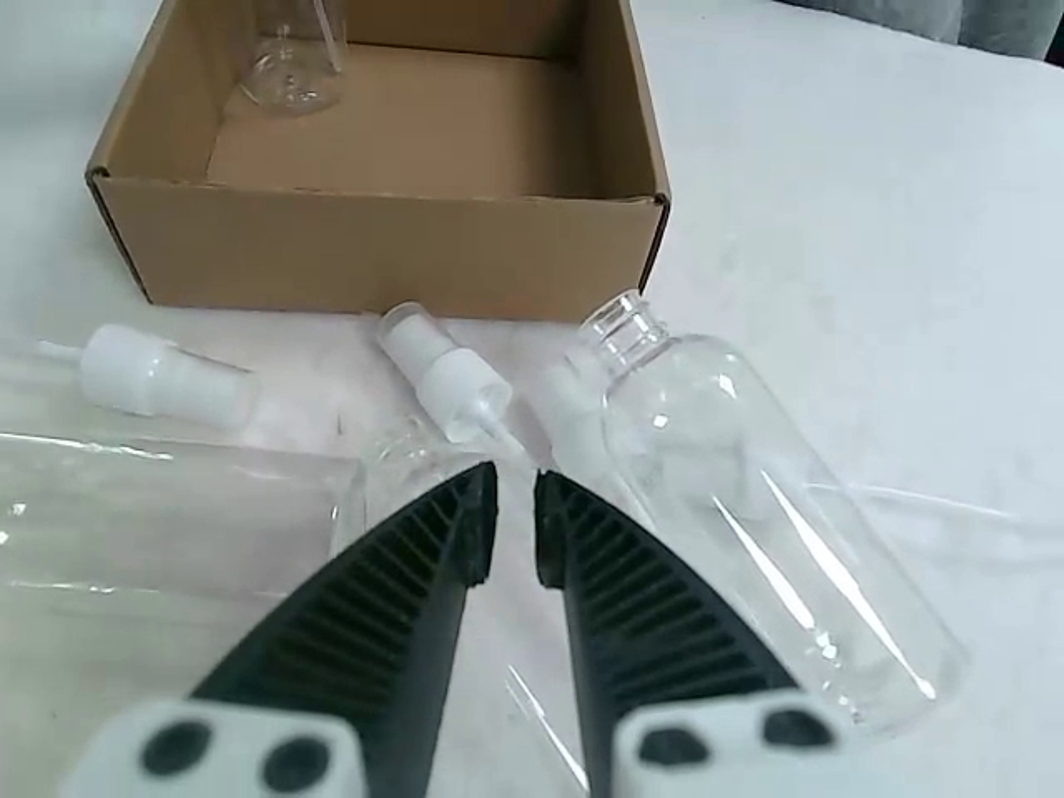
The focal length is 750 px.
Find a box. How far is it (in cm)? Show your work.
Position in the image: (384, 231)
Endpoints: (90, 161), (662, 161)
Apparent size = 662 - 90 = 572 px
True size ≈ 16.0 cm
Distance = focal length · true size / apparent size = 750 · 16.0 / 572 = 21.0 cm
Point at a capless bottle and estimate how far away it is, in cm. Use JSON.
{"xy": [765, 482], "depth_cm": 23.5}
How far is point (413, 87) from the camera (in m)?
0.323
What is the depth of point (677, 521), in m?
0.221
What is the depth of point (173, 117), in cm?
24.7
